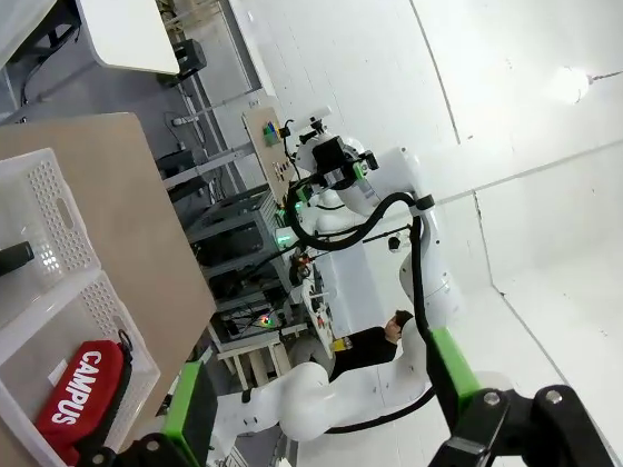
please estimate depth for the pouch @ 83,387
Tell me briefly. Estimated at 0.49 m.
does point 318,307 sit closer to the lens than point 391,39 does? yes
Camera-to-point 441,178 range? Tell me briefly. Looks like 4.20 m.
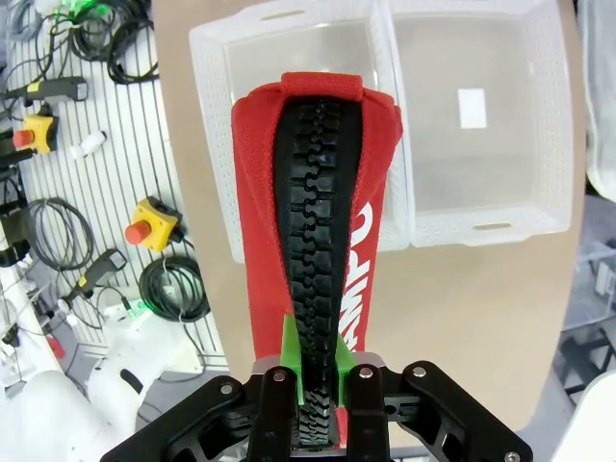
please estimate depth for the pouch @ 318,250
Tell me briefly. Estimated at 0.10 m.
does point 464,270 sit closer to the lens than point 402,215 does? no
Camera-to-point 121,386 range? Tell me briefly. Looks like 0.52 m.
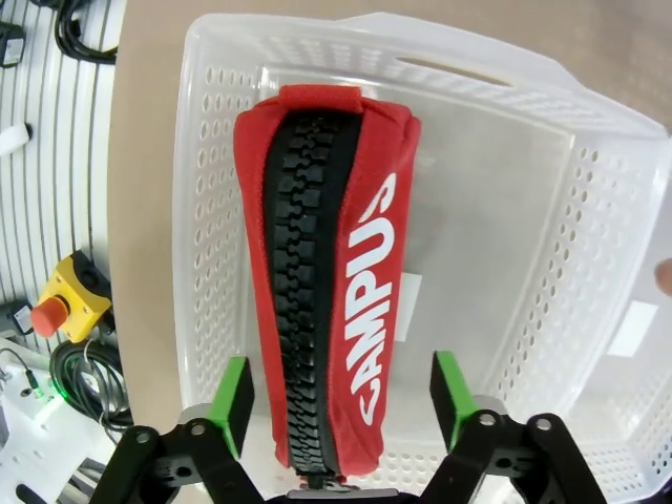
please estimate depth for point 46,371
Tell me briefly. Estimated at 0.45 m.
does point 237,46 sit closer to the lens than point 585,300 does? yes
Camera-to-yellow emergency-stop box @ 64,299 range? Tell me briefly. Looks like 0.35 m.
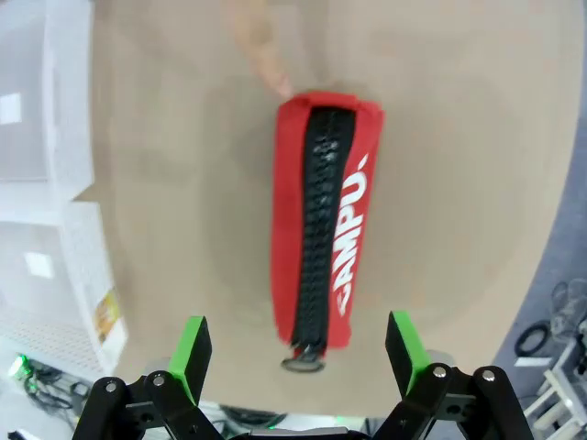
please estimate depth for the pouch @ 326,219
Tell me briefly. Estimated at 0.19 m.
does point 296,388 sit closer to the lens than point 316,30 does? no
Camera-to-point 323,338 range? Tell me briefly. Looks like 0.24 m.
